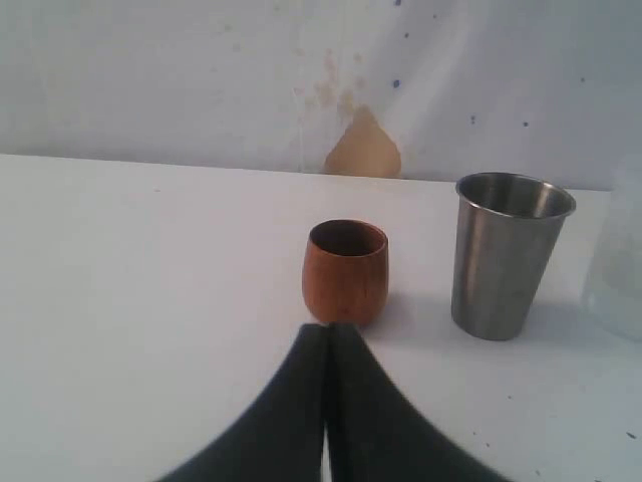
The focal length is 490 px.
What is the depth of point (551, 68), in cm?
63.0
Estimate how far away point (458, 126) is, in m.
0.674
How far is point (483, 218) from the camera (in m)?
0.352
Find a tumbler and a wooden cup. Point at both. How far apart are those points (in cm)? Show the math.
Tumbler: at (507, 254), depth: about 35.3 cm
Wooden cup: at (346, 272), depth: about 37.5 cm
Gap in the image plane: about 11.4 cm
Depth gap = 37.5 - 35.3 = 2.2 cm
Total distance = sqrt(gap in the image plane^2 + depth gap^2) = sqrt(11.4^2 + 2.2^2) = 11.6 cm
